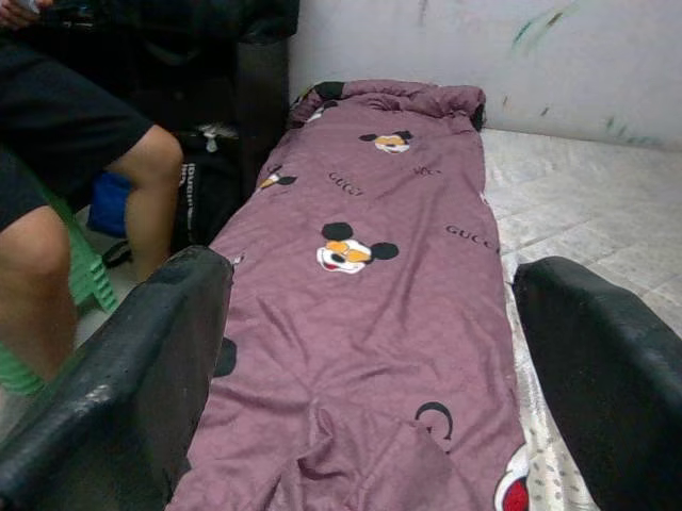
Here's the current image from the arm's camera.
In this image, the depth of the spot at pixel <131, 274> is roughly 1.268m.
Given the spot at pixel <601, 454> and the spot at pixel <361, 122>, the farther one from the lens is the spot at pixel <361, 122>.
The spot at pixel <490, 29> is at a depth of 1.182m.
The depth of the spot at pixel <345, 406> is 0.416m.
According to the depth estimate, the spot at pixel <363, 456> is 0.382m from the camera.
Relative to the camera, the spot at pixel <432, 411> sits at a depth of 0.468m.
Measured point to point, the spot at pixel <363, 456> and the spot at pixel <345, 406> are 0.049m apart.
